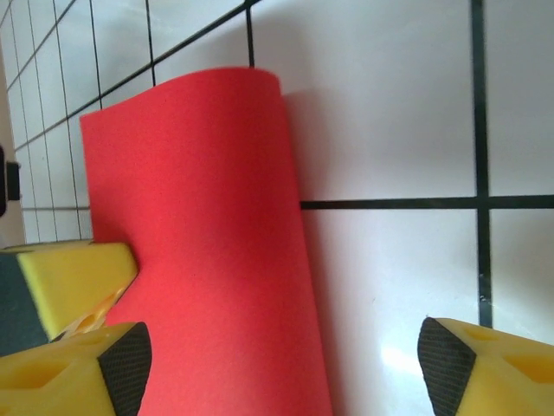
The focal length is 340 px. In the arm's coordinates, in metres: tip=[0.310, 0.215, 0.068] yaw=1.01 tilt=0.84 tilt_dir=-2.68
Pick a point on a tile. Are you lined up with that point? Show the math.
Tile: at (389, 269)
Going straight down, the gripper lands at: (384, 290)
Offset right in the picture ≈ 0.003 m
Offset up in the picture ≈ 0.009 m
Picture right, in the arm's axes = (cos(yaw), sin(yaw)) = (cos(1.01), sin(1.01)) = (0.532, 0.847)
Picture up, in the arm's axes = (-sin(yaw), cos(yaw)) = (-0.847, 0.532)
Move = offset right × picture right + offset up × picture up = 0.003 × (0.532, 0.847) + 0.009 × (-0.847, 0.532) = (-0.006, 0.007) m
Target = tip + move = (0.310, 0.215) + (-0.006, 0.007) = (0.304, 0.222) m
Length of the move = √((-0.006)² + 0.007²) = 0.009 m
Lined up (within 0.02 m)? 0.009 < 0.02, so yes
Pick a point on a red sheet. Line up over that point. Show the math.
Red sheet: at (191, 175)
Going straight down, the gripper lands at: (384, 290)
Offset right in the picture ≈ -0.054 m
Offset up in the picture ≈ 0.046 m
Picture right, in the arm's axes = (cos(yaw), sin(yaw)) = (cos(1.01), sin(1.01)) = (0.532, 0.847)
Picture up, in the arm's axes = (-sin(yaw), cos(yaw)) = (-0.847, 0.532)
Move = offset right × picture right + offset up × picture up = -0.054 × (0.532, 0.847) + 0.046 × (-0.847, 0.532) = (-0.068, -0.021) m
Target = tip + move = (0.310, 0.215) + (-0.068, -0.021) = (0.242, 0.194) m
Length of the move = √((-0.068)² + (-0.021)²) = 0.071 m
Already lined up (within 0.02 m)? 0.071 ≥ 0.02, so no
